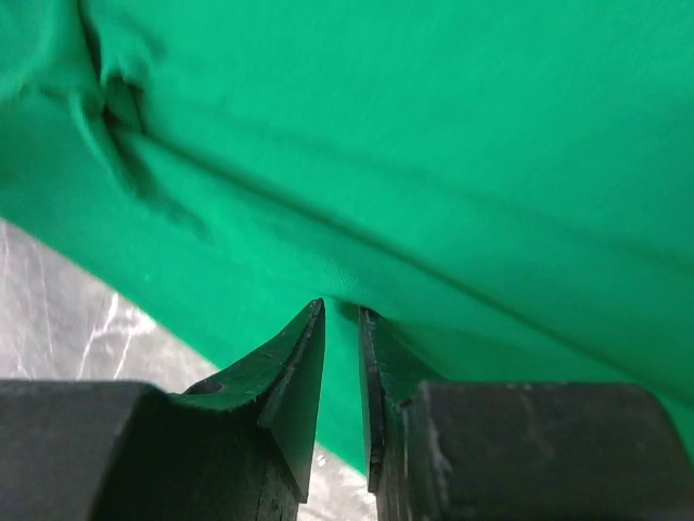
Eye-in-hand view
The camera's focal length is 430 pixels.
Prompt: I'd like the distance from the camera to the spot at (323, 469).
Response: 187 mm.

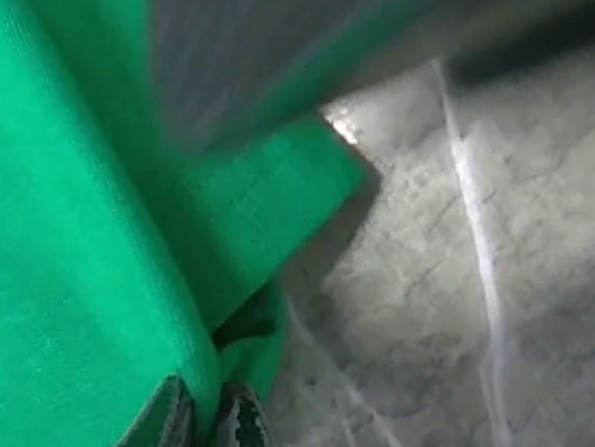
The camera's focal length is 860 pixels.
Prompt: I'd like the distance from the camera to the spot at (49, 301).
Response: 162 mm.

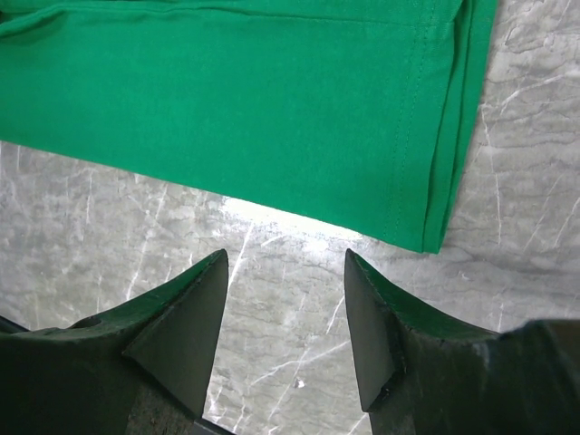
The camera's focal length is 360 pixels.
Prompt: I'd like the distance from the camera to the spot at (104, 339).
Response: 57 mm.

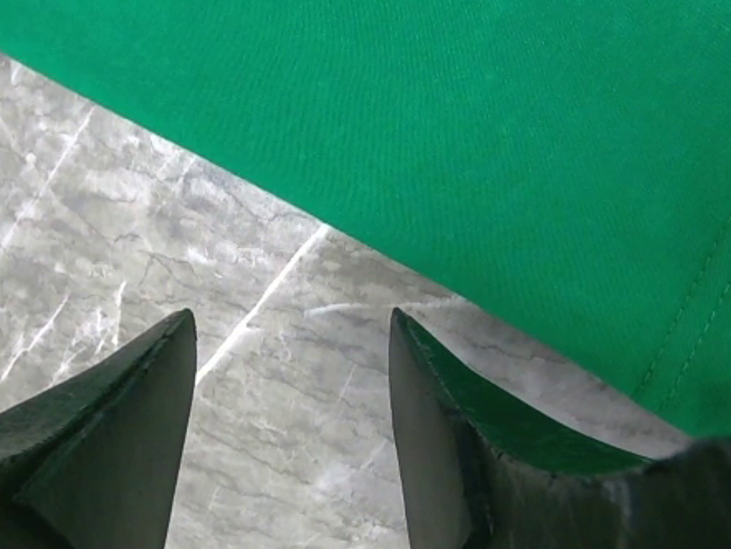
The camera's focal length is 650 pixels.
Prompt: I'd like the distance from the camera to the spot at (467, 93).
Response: 148 mm.

